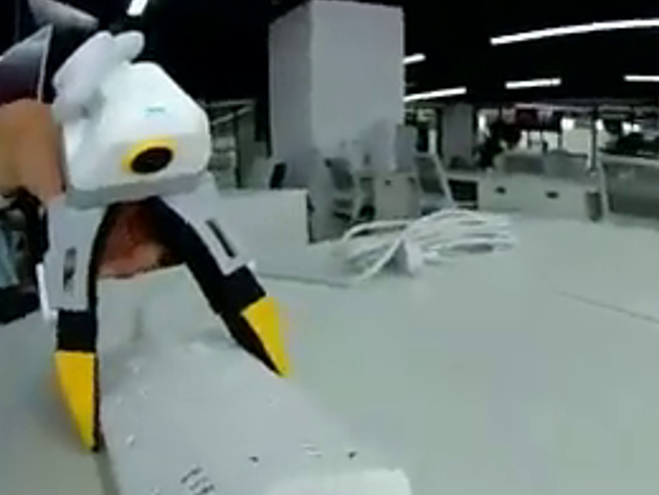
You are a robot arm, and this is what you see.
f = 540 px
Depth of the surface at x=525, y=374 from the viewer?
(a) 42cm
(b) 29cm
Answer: (b)
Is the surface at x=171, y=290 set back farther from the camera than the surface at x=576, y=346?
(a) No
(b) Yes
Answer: (b)
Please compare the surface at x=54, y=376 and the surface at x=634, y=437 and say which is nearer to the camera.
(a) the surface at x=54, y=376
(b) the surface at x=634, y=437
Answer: (b)
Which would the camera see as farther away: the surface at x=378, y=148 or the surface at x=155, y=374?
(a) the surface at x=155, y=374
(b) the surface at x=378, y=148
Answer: (b)
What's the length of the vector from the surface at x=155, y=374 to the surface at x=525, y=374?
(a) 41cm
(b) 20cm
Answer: (b)
